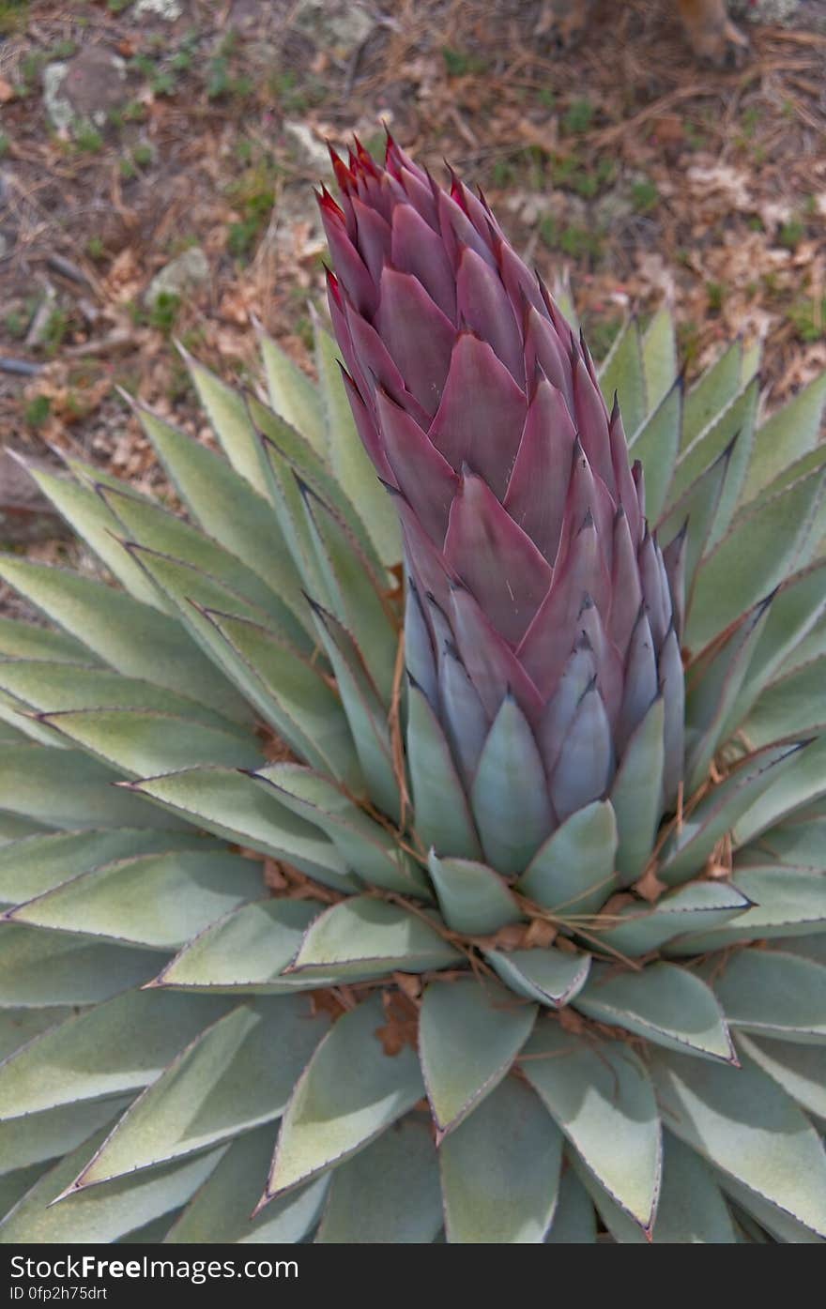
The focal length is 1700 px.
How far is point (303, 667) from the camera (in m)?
1.312
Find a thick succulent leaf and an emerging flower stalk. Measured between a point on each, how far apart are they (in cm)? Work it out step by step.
Thick succulent leaf: at (214, 1088), depth: about 123.3 cm
Emerging flower stalk: at (503, 499), depth: about 102.7 cm
Difference across the image: about 45.3 cm
Depth difference = 123.3 - 102.7 = 20.6 cm
Straight-line distance = sqrt(difference across the image^2 + depth difference^2) = sqrt(45.3^2 + 20.6^2) = 49.8 cm
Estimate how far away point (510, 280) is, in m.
0.991
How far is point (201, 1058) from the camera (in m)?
1.238
